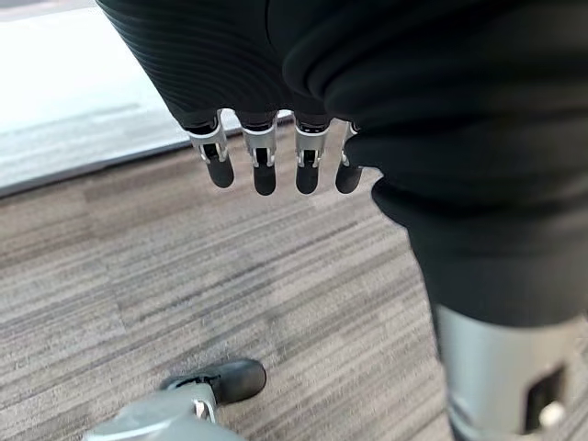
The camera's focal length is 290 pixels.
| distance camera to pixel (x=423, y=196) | 6 cm |
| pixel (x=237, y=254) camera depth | 61 cm |
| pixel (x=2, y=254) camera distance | 53 cm |
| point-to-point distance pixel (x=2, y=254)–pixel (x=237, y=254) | 43 cm |
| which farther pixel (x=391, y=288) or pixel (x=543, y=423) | pixel (x=391, y=288) |
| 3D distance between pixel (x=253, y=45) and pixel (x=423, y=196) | 5 cm |
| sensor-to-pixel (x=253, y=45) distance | 7 cm |
